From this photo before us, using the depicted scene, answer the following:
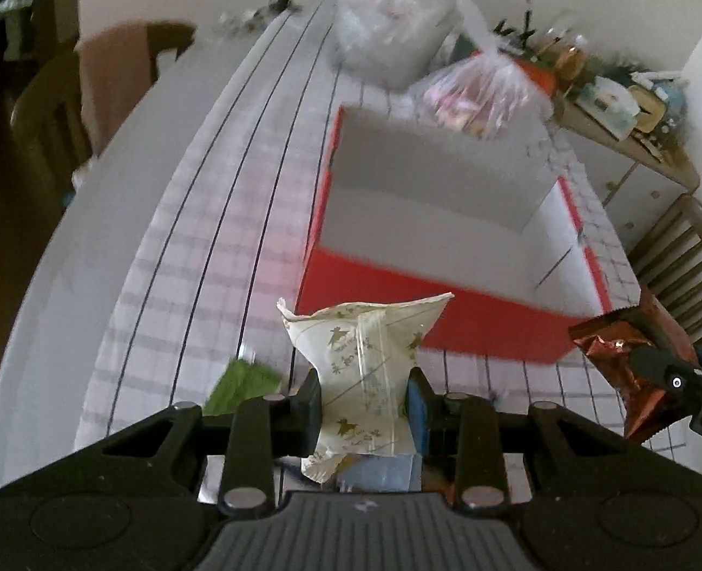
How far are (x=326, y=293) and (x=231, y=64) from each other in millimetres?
522

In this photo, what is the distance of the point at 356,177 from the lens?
46.7cm

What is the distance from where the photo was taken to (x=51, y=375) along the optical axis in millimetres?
269

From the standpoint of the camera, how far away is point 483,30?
488 mm

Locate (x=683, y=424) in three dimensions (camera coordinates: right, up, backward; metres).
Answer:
(0.452, -0.192, -0.389)

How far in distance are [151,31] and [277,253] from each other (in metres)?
0.608

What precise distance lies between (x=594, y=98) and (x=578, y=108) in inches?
2.14

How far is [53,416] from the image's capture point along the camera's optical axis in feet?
0.824

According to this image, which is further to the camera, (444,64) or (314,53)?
(314,53)

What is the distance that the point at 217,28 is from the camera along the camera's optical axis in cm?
67.9

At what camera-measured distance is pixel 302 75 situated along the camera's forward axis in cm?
62.5

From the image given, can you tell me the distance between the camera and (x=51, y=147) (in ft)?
1.820

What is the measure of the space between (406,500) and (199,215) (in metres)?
0.396

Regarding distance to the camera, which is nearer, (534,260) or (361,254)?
(361,254)

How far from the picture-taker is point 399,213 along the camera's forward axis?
47.3cm

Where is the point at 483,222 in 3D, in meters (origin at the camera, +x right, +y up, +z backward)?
(0.171, 0.081, -0.503)

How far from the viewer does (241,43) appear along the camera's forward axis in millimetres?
664

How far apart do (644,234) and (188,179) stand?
4.170 feet

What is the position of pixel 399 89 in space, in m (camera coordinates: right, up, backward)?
(0.084, 0.348, -0.657)

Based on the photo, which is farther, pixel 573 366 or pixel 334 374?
pixel 573 366

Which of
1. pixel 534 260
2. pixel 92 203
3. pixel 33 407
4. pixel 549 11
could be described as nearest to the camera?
pixel 33 407

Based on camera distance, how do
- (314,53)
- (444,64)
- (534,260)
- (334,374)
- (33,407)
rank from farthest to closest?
(314,53) → (444,64) → (534,260) → (33,407) → (334,374)

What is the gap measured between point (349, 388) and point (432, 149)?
0.365 metres
